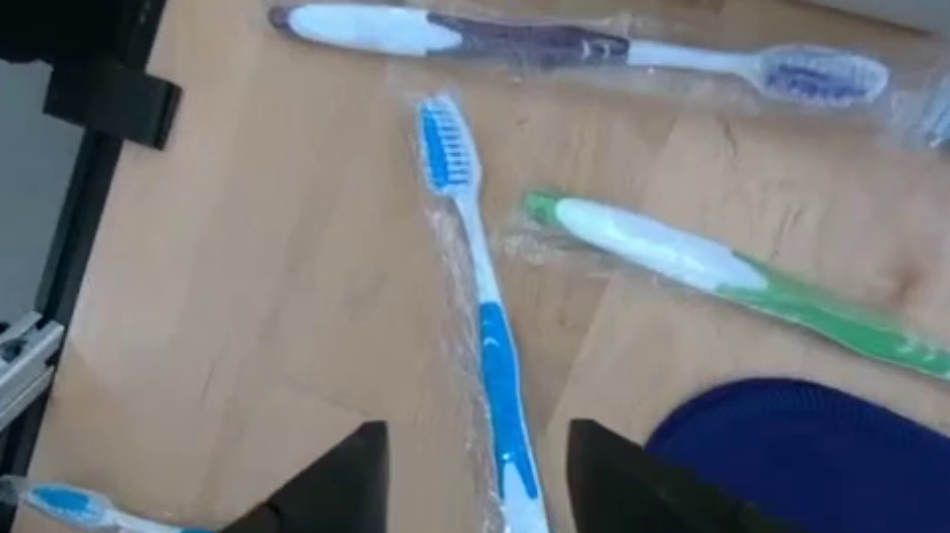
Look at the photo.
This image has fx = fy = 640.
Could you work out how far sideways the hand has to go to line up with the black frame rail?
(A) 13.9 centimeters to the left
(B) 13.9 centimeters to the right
A
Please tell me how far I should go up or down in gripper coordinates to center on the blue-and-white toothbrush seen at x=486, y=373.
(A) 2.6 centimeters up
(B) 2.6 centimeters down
B
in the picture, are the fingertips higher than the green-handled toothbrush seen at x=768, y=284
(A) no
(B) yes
A
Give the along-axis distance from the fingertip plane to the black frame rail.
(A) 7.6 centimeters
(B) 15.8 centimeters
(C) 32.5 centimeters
B
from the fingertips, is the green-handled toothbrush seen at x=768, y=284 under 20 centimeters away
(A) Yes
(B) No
A
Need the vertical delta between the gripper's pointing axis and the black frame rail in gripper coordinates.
1.7 centimeters up
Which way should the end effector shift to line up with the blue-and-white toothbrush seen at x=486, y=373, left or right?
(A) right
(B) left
A
